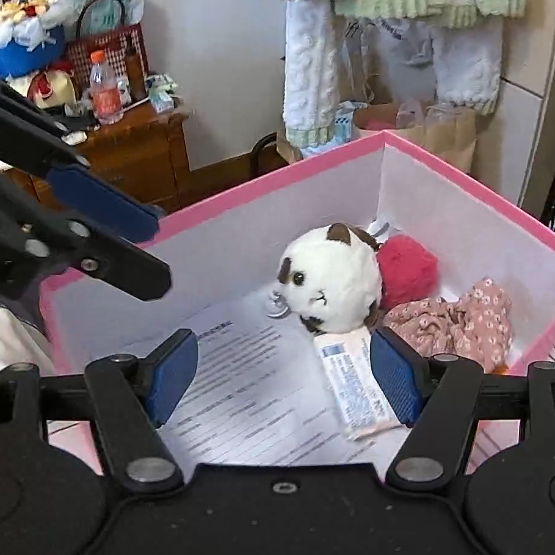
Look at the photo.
### Where along the depth axis is the white-and-brown plush, counting from the camera?
29.7 cm

### open gripper how much for the white-and-brown plush?
7.0 cm

